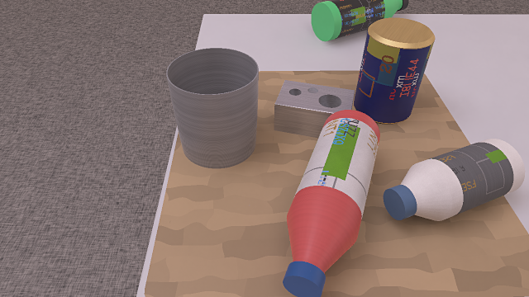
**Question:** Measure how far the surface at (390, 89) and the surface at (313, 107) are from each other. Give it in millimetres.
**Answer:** 92 millimetres

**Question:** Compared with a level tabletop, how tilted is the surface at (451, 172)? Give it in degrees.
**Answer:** 12°

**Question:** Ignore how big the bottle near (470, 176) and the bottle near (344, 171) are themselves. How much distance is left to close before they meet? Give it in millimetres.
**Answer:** 14 millimetres

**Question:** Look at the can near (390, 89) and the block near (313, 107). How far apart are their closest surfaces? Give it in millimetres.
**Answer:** 10 millimetres

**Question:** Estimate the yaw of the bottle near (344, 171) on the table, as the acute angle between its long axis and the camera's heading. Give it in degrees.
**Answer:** 20°

